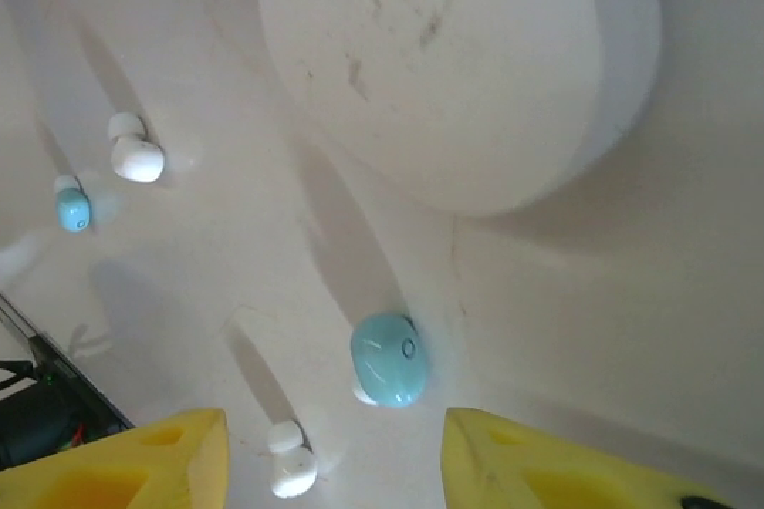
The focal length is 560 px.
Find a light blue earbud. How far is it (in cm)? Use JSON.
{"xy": [388, 360], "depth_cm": 12.3}
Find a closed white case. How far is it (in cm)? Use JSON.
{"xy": [459, 37], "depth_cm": 6.4}
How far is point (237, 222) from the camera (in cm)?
17.2
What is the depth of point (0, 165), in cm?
40.9
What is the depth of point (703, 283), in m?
0.078
